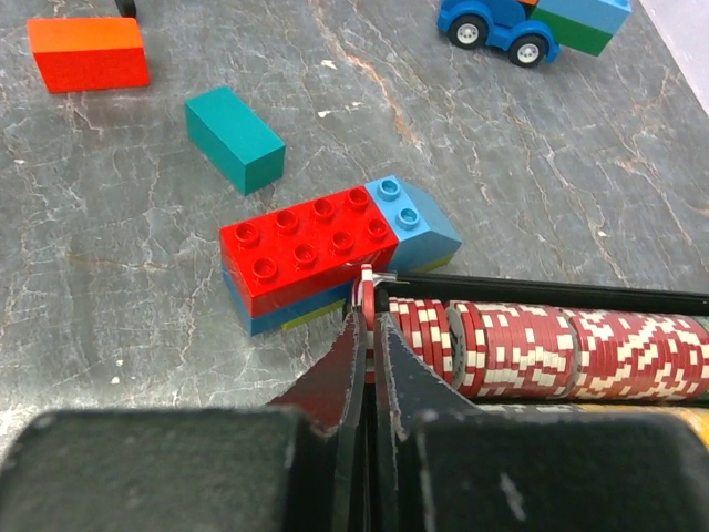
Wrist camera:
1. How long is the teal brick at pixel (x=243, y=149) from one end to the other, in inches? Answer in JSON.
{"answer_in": 2.2}
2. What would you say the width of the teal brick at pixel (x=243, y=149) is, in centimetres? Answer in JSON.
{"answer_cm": 3.2}
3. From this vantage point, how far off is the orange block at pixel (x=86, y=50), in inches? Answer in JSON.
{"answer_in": 9.4}
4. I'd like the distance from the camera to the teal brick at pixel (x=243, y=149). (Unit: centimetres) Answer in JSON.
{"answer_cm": 23.0}
